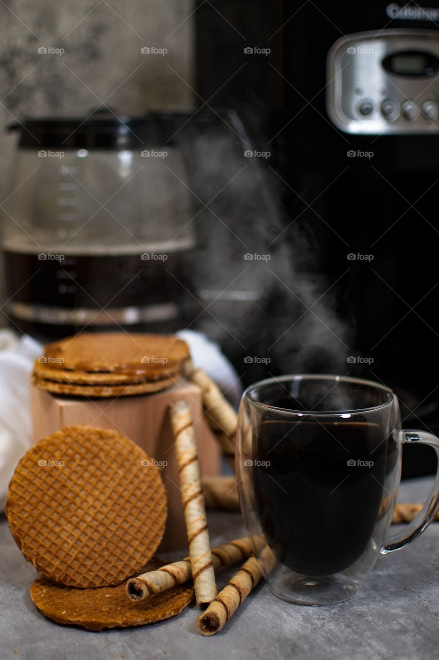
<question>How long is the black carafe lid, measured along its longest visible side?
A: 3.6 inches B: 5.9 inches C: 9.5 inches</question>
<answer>B</answer>
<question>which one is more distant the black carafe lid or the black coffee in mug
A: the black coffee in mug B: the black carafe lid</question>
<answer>B</answer>
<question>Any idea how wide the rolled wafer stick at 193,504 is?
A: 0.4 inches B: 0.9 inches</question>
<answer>A</answer>
